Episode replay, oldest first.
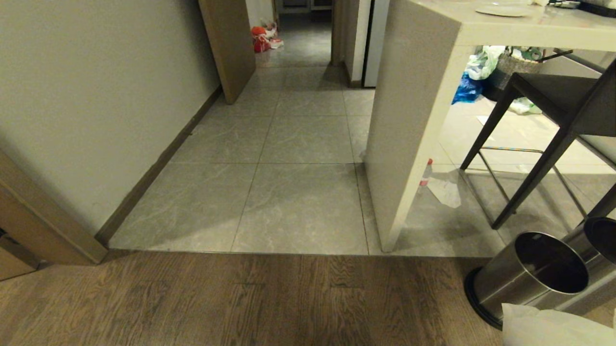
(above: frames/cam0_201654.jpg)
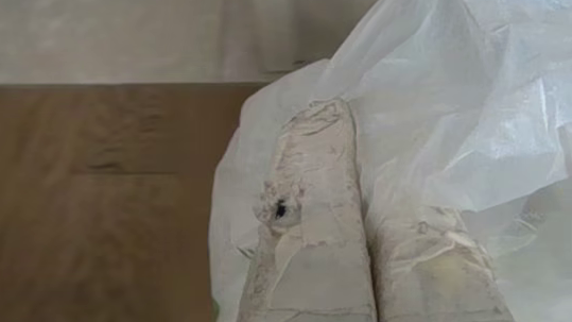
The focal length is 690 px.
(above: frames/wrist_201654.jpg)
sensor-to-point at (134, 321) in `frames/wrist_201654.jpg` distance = 29.5 inches.
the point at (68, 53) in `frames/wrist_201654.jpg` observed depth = 37.2 inches.
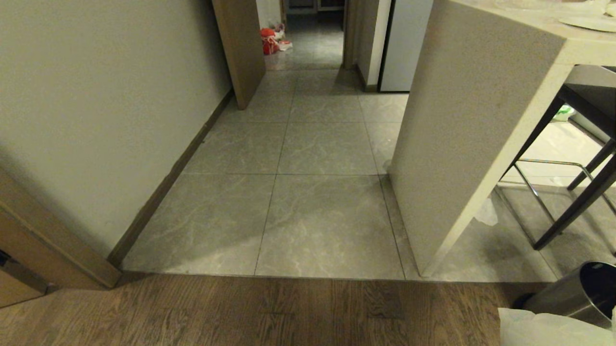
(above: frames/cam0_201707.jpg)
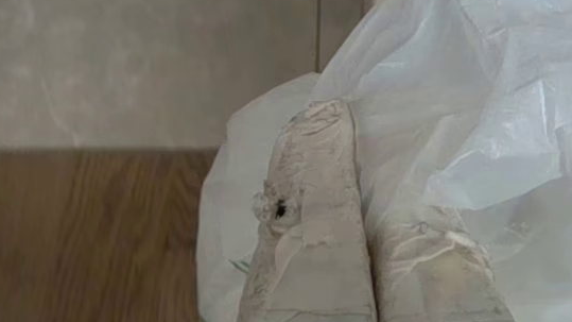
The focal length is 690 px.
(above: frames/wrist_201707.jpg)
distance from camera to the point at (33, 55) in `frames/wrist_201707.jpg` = 37.3 inches.
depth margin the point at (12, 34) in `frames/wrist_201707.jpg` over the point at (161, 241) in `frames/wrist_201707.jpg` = 6.9 inches.
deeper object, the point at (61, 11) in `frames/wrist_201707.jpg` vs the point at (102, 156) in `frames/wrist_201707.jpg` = The point at (61, 11) in `frames/wrist_201707.jpg`.
